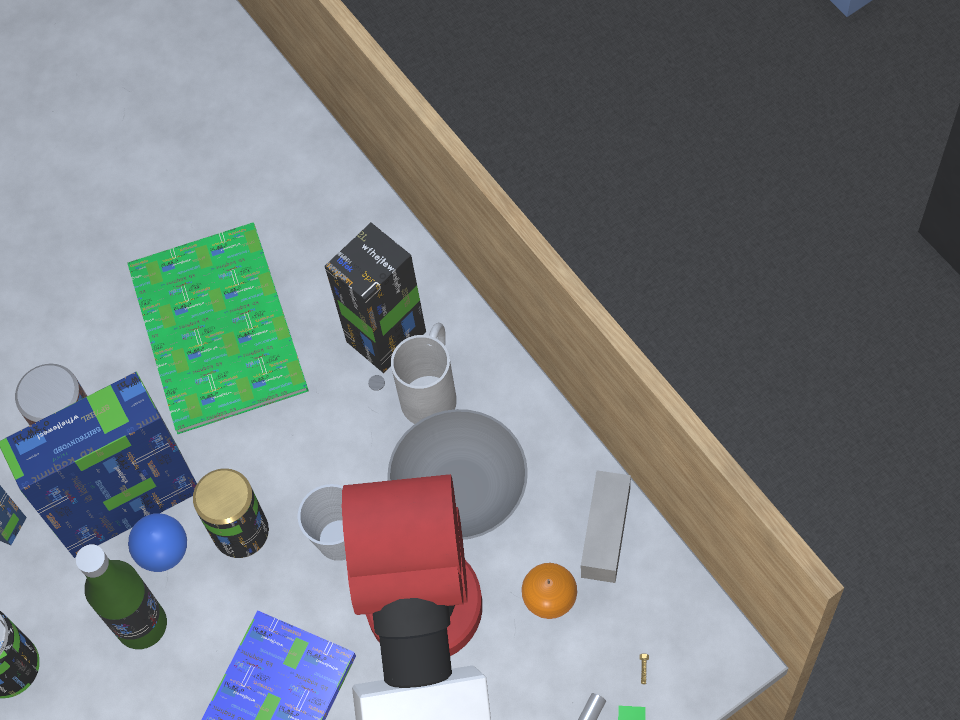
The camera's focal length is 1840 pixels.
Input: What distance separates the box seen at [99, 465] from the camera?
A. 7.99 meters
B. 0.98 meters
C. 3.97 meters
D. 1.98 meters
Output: D. 1.98 meters
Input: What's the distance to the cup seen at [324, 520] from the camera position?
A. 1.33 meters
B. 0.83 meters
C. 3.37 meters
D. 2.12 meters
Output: D. 2.12 meters
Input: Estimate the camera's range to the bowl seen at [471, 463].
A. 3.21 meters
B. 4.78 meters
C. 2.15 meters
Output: C. 2.15 meters
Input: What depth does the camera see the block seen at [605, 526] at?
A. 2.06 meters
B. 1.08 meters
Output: A. 2.06 meters
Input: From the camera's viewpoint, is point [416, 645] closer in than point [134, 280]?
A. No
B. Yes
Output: B. Yes
